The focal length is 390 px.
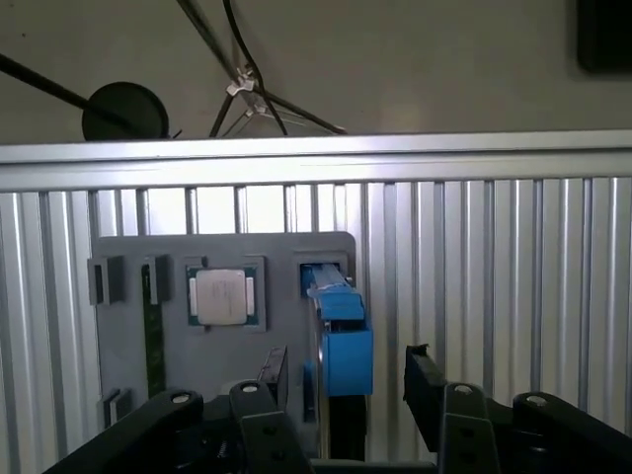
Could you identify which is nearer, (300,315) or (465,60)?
(300,315)

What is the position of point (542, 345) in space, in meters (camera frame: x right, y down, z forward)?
(0.188, 0.085, 0.322)

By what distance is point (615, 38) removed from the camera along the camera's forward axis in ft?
3.54

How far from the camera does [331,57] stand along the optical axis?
1.13 metres

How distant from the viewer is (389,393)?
32.1 cm

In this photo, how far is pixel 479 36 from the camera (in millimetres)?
1134

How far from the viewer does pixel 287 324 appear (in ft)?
1.02

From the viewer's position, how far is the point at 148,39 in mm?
1143

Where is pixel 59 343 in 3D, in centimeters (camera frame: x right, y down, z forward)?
(-20.9, 8.2, 31.6)

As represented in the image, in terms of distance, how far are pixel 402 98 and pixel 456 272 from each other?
3.079 ft

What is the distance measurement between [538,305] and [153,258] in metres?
0.31

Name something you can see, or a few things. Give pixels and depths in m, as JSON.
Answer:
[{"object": "small square silver chip", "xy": [224, 296], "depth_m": 0.299}]

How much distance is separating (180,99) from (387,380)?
1.09m

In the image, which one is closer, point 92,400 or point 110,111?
point 92,400

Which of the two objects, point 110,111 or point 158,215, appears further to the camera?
point 110,111

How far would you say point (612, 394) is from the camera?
0.32 meters

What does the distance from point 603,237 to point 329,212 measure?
22.9cm

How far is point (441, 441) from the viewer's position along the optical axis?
0.09 m
